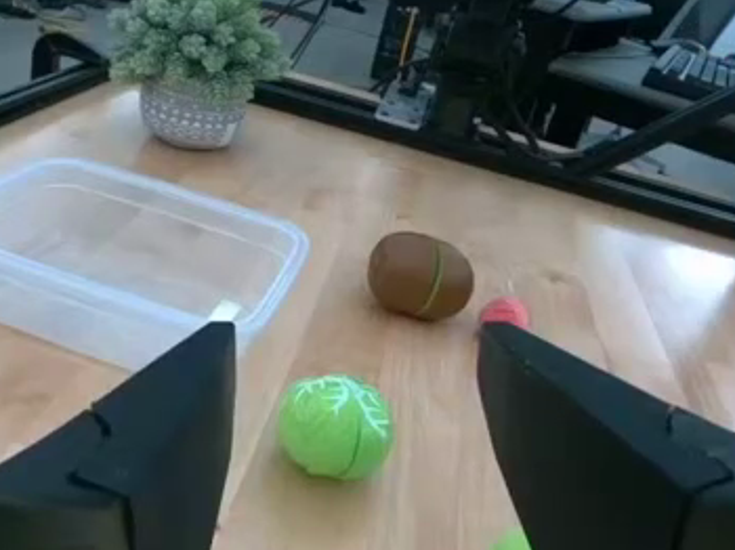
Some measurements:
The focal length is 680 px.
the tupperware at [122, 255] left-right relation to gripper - left
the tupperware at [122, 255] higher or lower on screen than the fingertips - higher
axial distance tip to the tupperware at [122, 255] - 0.295m
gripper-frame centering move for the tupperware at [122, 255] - left 0.122m, down 0.097m
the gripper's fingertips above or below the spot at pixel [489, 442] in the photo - above
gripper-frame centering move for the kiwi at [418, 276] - right 0.060m, down 0.106m
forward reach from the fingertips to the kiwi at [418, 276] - 0.285m
